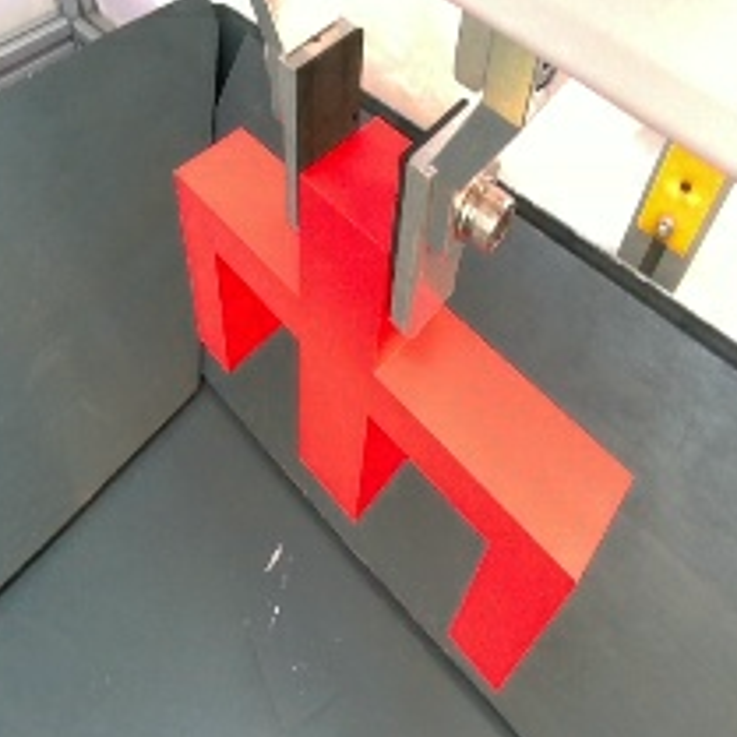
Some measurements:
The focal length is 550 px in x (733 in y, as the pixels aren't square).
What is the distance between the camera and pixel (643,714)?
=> Roughly 31.1cm.
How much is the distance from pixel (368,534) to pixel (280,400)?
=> Roughly 9.9cm.
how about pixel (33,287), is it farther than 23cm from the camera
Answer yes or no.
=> Yes.
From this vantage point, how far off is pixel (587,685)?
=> Roughly 32.3cm.
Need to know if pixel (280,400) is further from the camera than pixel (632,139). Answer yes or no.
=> Yes.
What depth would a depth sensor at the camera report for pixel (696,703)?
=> Roughly 30.2cm.
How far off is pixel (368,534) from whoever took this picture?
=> Roughly 38.0cm.
